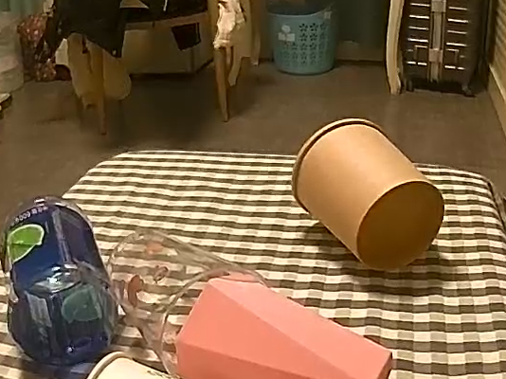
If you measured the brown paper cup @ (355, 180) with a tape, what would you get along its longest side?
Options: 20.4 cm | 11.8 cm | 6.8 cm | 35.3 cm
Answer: 11.8 cm
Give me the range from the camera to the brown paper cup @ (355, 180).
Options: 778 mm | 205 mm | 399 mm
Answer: 399 mm
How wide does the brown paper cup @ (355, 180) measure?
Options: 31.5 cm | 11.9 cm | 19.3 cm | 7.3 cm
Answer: 7.3 cm
